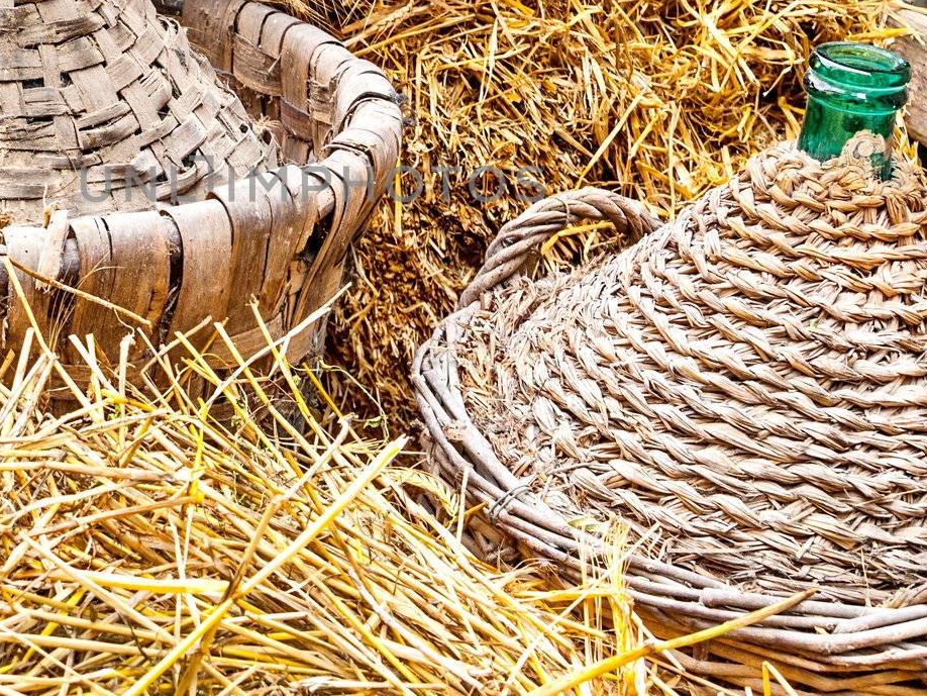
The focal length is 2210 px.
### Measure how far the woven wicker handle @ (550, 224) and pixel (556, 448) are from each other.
0.23 m or so.

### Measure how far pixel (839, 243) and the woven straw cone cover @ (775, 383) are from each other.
0.10 m or so.

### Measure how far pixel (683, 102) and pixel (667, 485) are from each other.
0.71 m or so.

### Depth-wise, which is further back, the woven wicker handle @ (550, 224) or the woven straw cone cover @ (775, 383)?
I'd go with the woven wicker handle.

